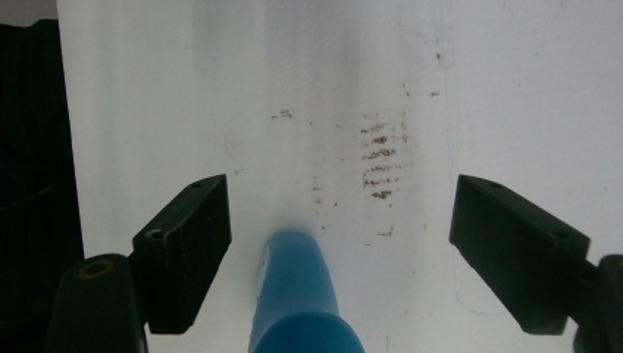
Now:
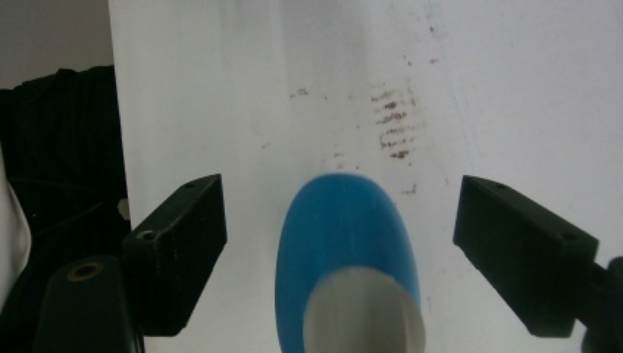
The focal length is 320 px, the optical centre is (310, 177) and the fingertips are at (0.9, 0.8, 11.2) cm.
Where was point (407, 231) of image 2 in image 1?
[378, 273]
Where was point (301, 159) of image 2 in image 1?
[277, 190]
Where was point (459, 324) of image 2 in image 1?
out of view
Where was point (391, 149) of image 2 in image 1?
[374, 188]
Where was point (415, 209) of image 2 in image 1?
[388, 252]
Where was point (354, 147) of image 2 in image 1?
[335, 182]
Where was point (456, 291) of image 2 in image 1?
[414, 332]
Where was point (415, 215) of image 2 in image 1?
[387, 258]
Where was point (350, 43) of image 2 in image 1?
[346, 61]
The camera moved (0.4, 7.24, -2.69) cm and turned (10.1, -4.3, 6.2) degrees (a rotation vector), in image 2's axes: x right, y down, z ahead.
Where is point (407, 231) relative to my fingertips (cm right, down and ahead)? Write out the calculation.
In image 1: (378, 273)
Lens distortion: small
Corrected for the turn = (378, 273) rotated by (-10.1, 4.3, -6.2) degrees = (424, 331)
Disparity in y = 331 - 231 = 100 px
Pixels from centre = 331 - 177 = 154 px
Depth = (focal length * move down - pixels from centre * move ahead) / disparity = (320 * 7.24 - 154 * (-2.69)) / 100 = (2316.8 - (-414.26)) / 100 = 2731.06 / 100 = 27.3 cm
Right of the camera = (x - centre x) * depth / focal length = (407 - 310) * 27.3 / 320 = 8.3 cm
Down from the camera = (y - centre y) * depth / focal length = (231 - 177) * 27.3 / 320 = 4.6 cm
Offset = (right, down, depth) - fingertips = (8.3, 4.6, 27.3) - (0.9, 0.8, 11.2) = (7.4, 3.8, 16.1) cm
Is that point where the fingertips would close? no
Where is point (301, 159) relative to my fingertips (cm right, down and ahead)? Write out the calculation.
In image 1: (277, 190)
Lens distortion: small
Corrected for the turn = (277, 190) rotated by (-10.1, 4.3, -6.2) degrees = (305, 250)
Disparity in y = 250 - 159 = 91 px
Pixels from centre = 250 - 177 = 73 px
Depth = (focal length * move down - pixels from centre * move ahead) / disparity = (320 * 7.24 - 73 * (-2.69)) / 91 = (2316.8 - (-196.37)) / 91 = 2513.17 / 91 = 27.6 cm
Right of the camera = (x - centre x) * depth / focal length = (301 - 310) * 27.6 / 320 = -0.8 cm
Down from the camera = (y - centre y) * depth / focal length = (159 - 177) * 27.6 / 320 = -1.6 cm
Offset = (right, down, depth) - fingertips = (-0.8, -1.6, 27.6) - (0.9, 0.8, 11.2) = (-1.7, -2.4, 16.4) cm
Is that point where the fingertips would close? no
